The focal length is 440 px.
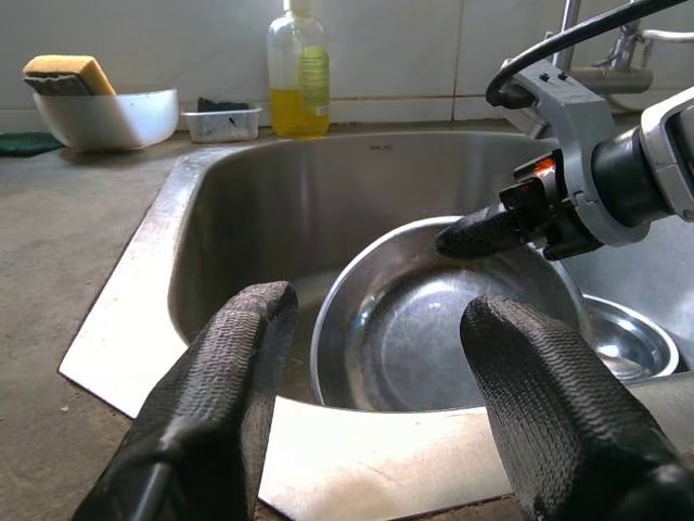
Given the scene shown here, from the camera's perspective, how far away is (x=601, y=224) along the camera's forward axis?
22.0 cm

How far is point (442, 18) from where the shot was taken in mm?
562

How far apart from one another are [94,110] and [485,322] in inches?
17.55

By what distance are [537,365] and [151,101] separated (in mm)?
465

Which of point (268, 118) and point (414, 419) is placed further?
point (268, 118)

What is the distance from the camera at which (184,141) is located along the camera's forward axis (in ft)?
1.613

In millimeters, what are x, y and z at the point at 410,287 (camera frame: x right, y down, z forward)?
(43, 22, 328)

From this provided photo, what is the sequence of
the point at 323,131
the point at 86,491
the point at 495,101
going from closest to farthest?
the point at 86,491, the point at 495,101, the point at 323,131

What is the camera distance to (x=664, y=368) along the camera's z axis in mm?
397

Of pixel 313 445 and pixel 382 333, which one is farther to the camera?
pixel 382 333

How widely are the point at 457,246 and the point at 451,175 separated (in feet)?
0.994

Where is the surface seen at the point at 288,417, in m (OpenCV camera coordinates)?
(-0.018, 0.044, 0.121)

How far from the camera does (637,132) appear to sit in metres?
0.207

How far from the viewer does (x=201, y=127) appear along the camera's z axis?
1.553ft

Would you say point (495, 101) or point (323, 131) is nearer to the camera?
point (495, 101)

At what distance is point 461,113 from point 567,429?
24.03 inches

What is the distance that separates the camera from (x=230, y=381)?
6.3cm

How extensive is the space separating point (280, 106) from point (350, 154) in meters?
0.100

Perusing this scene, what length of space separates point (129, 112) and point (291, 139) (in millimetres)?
168

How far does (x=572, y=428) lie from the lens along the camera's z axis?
61mm

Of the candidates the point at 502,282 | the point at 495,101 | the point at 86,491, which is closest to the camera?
the point at 86,491

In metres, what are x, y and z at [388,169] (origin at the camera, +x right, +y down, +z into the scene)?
(0.045, -0.110, 0.557)

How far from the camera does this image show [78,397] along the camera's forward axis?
13.0 cm
